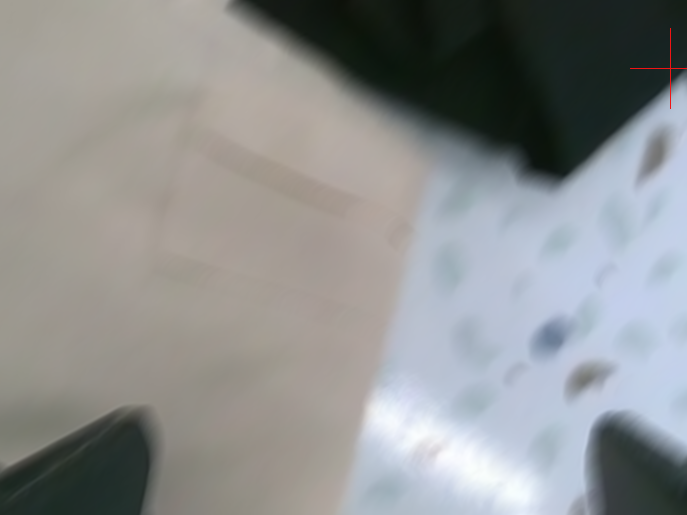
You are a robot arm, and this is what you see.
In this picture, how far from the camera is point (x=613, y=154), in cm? 31.2cm
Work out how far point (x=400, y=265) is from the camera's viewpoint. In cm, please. 25.0cm
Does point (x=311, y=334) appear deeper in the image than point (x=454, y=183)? no
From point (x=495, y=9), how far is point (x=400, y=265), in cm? 8.0cm
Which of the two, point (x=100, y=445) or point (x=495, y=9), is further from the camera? point (x=495, y=9)
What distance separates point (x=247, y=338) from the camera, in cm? 21.6cm
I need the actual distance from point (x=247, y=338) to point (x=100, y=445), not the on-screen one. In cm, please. 9.4cm
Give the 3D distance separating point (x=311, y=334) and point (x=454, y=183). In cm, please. 9.4cm
